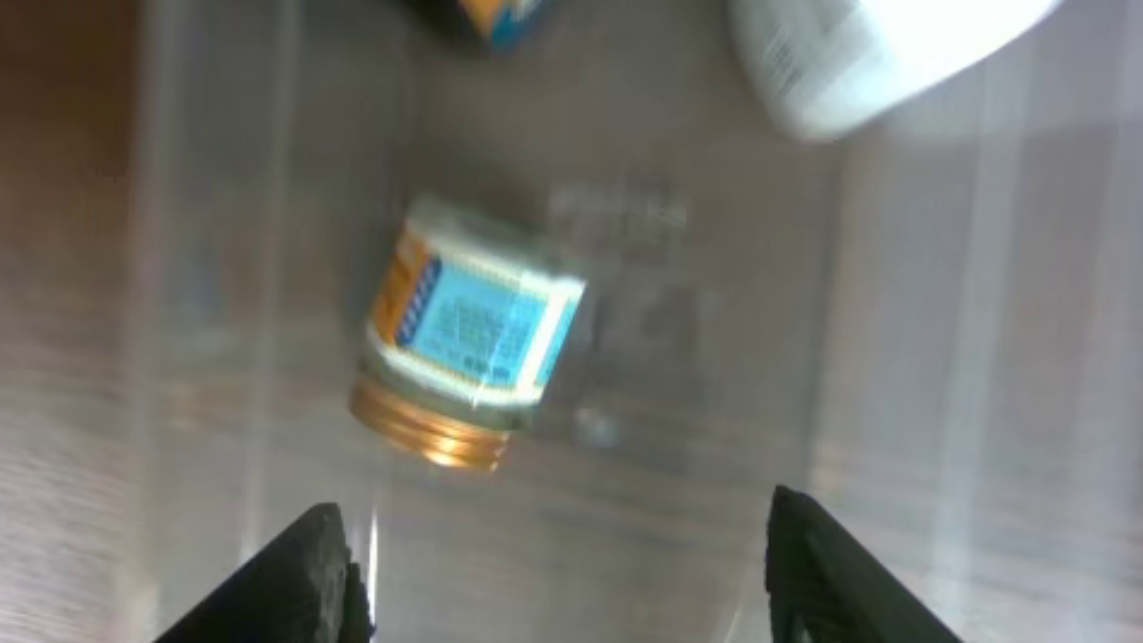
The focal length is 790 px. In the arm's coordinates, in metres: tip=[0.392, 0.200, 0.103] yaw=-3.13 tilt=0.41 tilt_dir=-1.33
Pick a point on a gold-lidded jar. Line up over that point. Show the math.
Gold-lidded jar: pixel (470, 322)
Spot straight below the gripper: (570, 382)
Error right in the image ≈ -0.020 m
Error up in the image ≈ 0.019 m
Image right, in the arm's axes = (cos(yaw), sin(yaw)) = (cos(-3.13), sin(-3.13)) = (-1.000, -0.012)
Image up, in the arm's axes = (-sin(yaw), cos(yaw)) = (0.012, -1.000)
Move = error right * image right + error up * image up = -0.020 * (-1.000, -0.012) + 0.019 * (0.012, -1.000) = (0.020, -0.019) m
Target = tip + move = (0.392, 0.200) + (0.020, -0.019) = (0.412, 0.181) m
Distance to move = sqrt(0.020^2 + (-0.019)^2) = 0.028 m
Lined up already (within 0.02 m)? 0.028 >= 0.02, so no
